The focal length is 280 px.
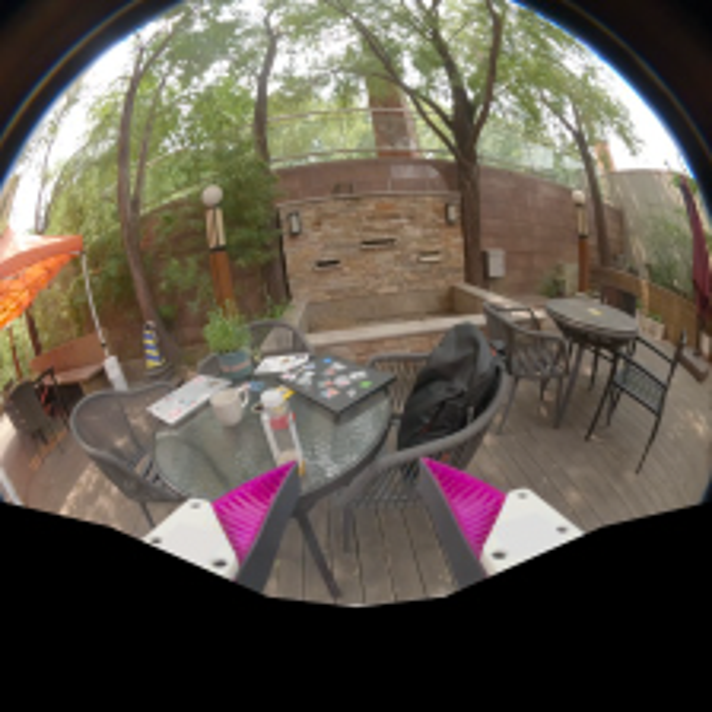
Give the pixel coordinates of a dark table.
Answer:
[595, 319]

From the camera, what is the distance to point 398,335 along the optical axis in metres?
2.22

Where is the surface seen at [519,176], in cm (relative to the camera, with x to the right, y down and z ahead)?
(276.0, -303.0, 334.4)

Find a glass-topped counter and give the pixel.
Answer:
(224, 459)

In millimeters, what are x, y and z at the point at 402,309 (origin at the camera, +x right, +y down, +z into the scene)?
(641, -641, 3945)

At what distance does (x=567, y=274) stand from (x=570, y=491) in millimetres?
4759

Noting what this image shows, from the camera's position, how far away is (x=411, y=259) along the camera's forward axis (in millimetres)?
3699

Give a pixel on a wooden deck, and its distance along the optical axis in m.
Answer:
(383,541), 1.036 m

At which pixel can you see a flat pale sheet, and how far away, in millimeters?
[185,398], 873 millimeters

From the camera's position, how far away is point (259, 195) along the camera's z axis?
2707mm

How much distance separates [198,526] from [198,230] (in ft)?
13.11

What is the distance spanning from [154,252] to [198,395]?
364.4 centimetres

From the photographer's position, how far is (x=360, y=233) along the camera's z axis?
3513 millimetres

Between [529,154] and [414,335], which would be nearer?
[414,335]

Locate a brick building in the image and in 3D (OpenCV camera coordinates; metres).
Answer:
(383, 230), at (0.346, -1.692, 3.525)

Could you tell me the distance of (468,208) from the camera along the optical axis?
3.37 m

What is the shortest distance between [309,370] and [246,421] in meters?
0.32

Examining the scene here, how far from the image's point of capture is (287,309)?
122.32 inches

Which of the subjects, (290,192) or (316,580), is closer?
(316,580)

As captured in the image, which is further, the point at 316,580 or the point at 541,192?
the point at 541,192

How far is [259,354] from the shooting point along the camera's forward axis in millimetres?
1090

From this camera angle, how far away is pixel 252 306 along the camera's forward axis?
3514mm
